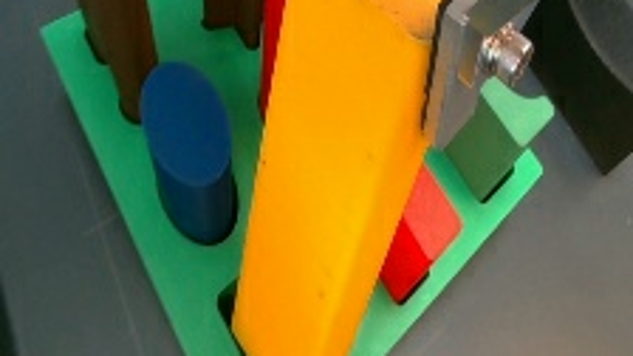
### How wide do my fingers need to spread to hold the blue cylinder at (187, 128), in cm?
Best guess: 3.4 cm.

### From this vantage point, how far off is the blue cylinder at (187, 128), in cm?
The depth is 20.4 cm.

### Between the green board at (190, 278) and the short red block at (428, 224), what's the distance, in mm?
About 127 mm apart.

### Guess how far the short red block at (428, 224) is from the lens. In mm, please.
That's 219 mm.

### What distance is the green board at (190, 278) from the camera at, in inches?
Maybe 9.3 in.

